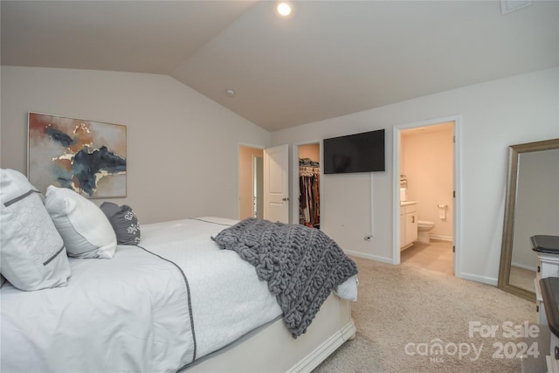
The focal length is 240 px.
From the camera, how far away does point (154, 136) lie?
3430 mm

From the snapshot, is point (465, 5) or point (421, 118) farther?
point (421, 118)

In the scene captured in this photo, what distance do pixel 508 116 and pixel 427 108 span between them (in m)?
0.78

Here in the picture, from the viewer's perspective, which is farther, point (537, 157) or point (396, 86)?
point (396, 86)

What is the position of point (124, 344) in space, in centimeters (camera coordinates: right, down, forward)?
(-53, 54, 82)

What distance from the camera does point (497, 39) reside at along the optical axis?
2129mm

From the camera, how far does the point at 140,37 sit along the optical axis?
7.91ft

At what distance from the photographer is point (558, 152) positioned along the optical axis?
2.23m

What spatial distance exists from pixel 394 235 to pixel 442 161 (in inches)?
97.1

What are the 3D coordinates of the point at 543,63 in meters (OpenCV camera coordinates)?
(2.50, -1.16, 2.27)

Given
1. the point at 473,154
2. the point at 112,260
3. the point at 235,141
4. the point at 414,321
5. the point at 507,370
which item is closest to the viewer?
the point at 112,260

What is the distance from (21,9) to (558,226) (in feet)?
15.4

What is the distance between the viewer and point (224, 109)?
421 centimetres

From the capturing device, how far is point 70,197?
113 cm

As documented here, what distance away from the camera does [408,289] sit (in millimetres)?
2494

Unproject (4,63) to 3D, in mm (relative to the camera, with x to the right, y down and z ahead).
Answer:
(-2709, -1215, 2367)

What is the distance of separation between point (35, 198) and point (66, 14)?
185cm

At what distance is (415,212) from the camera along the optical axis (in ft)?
13.5

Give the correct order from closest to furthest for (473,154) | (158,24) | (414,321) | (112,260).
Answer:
(112,260) < (414,321) < (158,24) < (473,154)

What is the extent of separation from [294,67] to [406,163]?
3.58m

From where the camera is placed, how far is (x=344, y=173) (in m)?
3.85

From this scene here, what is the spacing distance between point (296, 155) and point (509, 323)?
347 cm

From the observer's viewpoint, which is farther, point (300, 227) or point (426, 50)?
point (426, 50)
